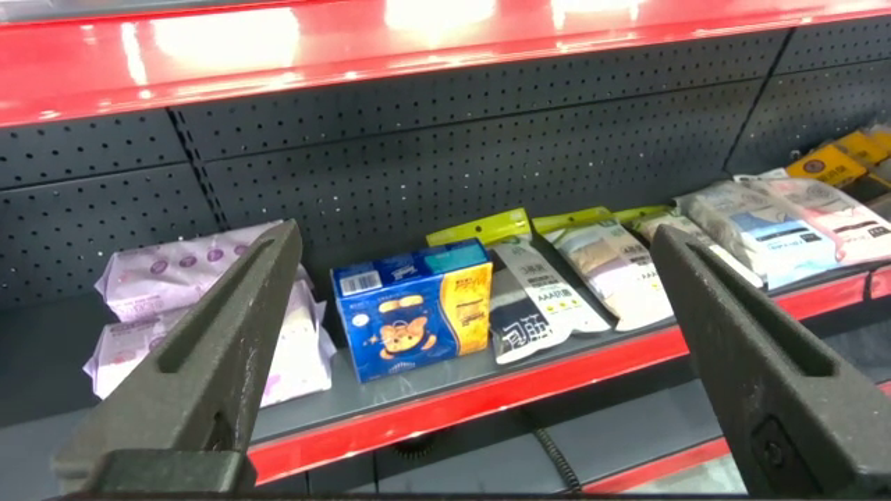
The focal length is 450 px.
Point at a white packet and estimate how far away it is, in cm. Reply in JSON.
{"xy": [610, 259], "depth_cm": 63.4}
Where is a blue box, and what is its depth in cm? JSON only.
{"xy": [412, 297], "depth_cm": 45.8}
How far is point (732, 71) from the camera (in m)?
0.70
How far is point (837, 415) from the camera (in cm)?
7.1
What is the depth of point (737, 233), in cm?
65.5
